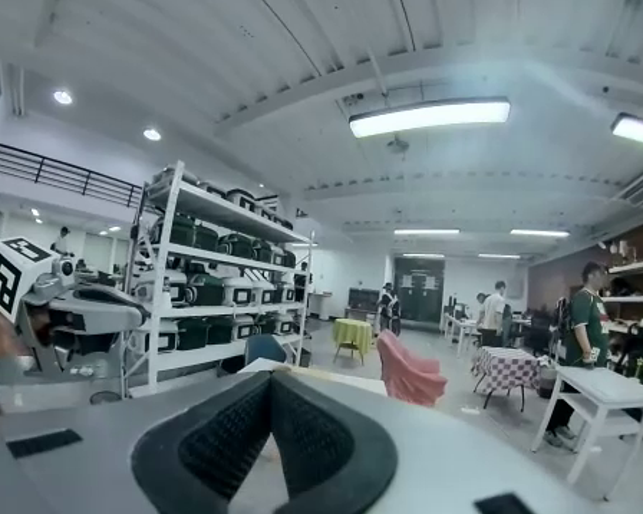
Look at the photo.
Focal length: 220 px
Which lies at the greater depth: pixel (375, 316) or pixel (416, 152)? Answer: Pixel (375, 316)
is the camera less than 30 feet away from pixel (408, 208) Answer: Yes
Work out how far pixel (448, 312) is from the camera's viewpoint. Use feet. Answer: 18.7 feet
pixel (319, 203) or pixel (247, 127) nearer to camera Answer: Pixel (247, 127)
